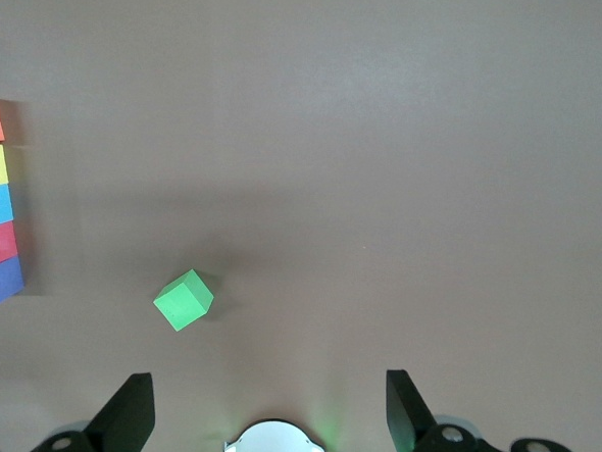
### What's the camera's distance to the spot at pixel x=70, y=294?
66.2 cm.

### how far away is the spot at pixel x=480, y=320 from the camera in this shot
68.0 cm.

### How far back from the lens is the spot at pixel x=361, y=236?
64.1 cm.

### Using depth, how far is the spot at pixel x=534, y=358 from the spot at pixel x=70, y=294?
81.9 cm.

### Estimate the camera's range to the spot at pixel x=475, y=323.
68.1 cm.

